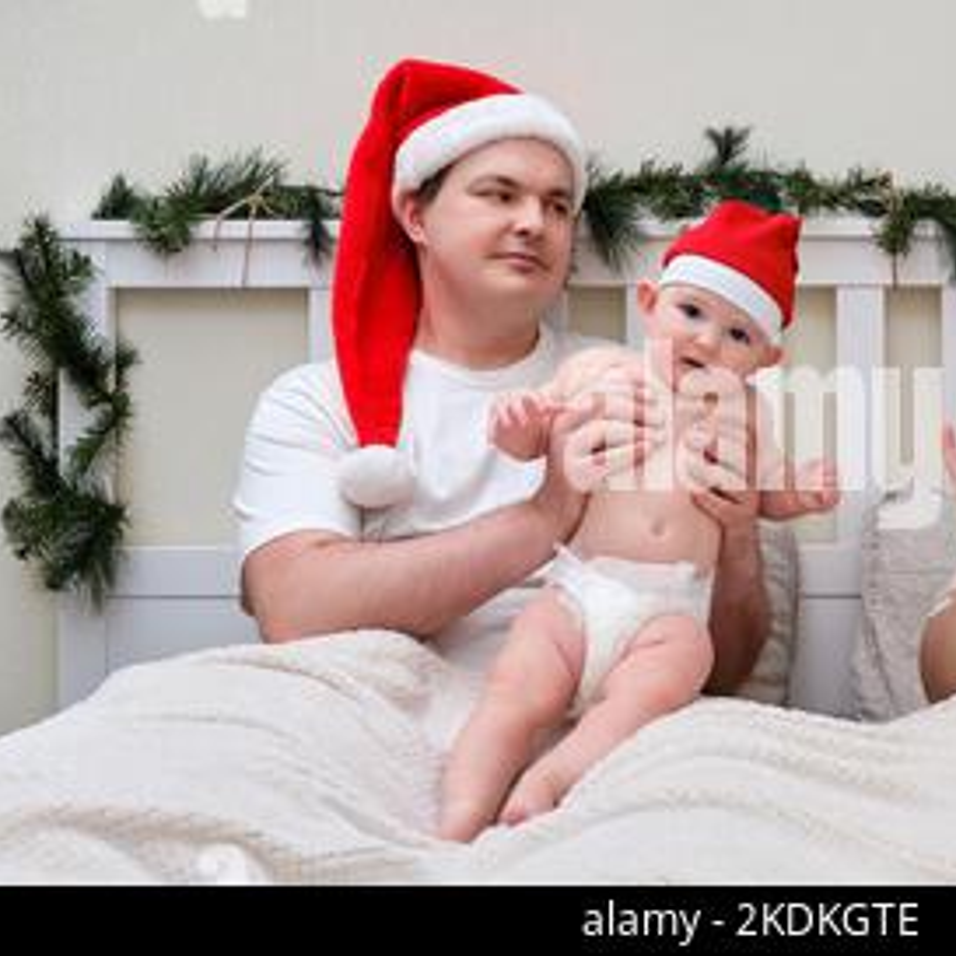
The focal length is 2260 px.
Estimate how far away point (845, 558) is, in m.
2.85
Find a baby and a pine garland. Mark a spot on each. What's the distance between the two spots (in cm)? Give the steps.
Baby: at (639, 527), depth ~ 231.6 cm
Pine garland: at (614, 232), depth ~ 279.6 cm
Offset across the image ~ 35.9 cm
Depth offset = 279.6 - 231.6 = 48.0 cm
Straight-line distance = sqrt(offset across the image**2 + depth offset**2) = sqrt(35.9**2 + 48.0**2) = 59.9 cm
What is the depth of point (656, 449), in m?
2.33
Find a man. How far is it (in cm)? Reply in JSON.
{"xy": [432, 383], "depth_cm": 259.9}
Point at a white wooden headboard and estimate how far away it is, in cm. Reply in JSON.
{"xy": [859, 313], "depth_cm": 285.0}
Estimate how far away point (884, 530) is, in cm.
275.1
